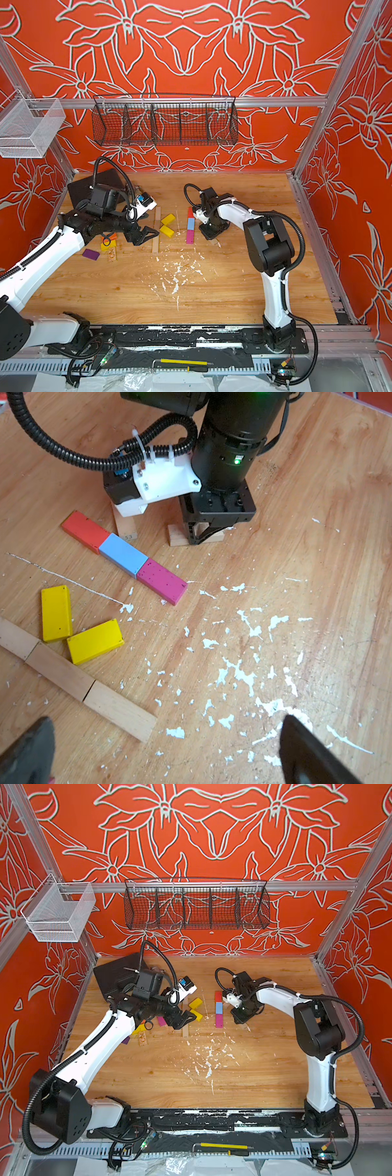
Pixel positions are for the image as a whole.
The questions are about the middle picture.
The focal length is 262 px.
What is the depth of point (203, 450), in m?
0.247
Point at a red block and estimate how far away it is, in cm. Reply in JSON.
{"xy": [86, 530], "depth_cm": 34.6}
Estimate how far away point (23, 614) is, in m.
0.314
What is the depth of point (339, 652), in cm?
31.6
